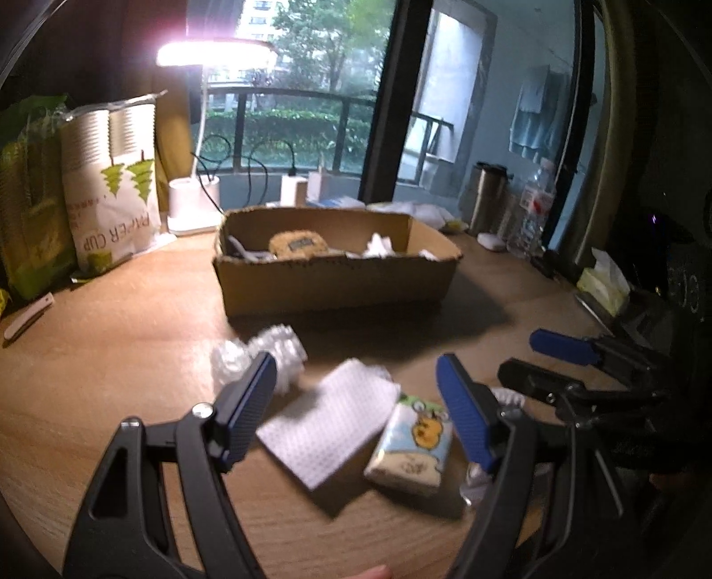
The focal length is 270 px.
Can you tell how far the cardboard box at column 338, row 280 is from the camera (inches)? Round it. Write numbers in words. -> Ten inches.
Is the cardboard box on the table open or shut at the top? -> Open at the top
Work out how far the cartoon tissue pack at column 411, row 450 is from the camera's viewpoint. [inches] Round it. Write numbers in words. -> Six inches.
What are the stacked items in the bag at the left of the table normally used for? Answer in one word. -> Drinking
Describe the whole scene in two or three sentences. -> A wooden table stands by a window that looks out on a railing and greenery. On it are a cardboard box, a desk lamp, a bag of paper cups, a metal tumbler and a plastic bottle. In front of the box lie a white dotted cloth, some crumpled clear plastic and a small packet with a cartoon print, with dark gripper jaws reaching in from the edge.
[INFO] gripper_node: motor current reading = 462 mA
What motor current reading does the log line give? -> The log gives a motor current of 462 mA.
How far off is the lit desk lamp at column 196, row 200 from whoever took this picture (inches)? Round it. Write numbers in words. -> Fifteen inches.
